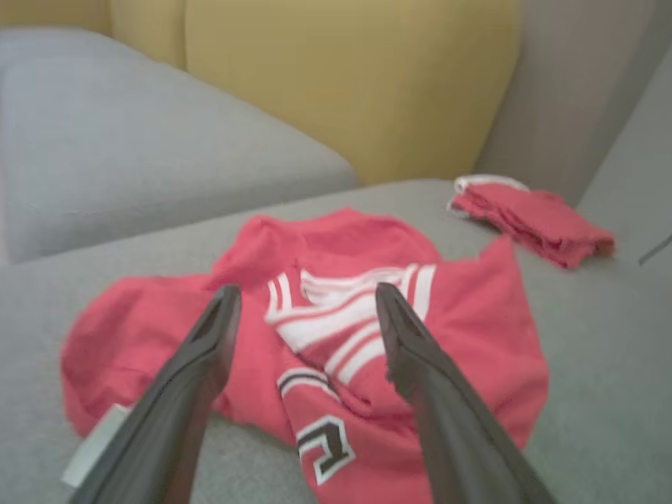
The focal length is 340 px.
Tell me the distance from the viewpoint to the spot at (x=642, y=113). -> 32.5 inches
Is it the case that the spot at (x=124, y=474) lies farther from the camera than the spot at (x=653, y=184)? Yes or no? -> no
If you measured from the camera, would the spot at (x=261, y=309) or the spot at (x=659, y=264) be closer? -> the spot at (x=261, y=309)
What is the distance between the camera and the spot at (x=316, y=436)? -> 5.1 inches
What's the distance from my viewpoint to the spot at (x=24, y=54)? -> 41.0 inches
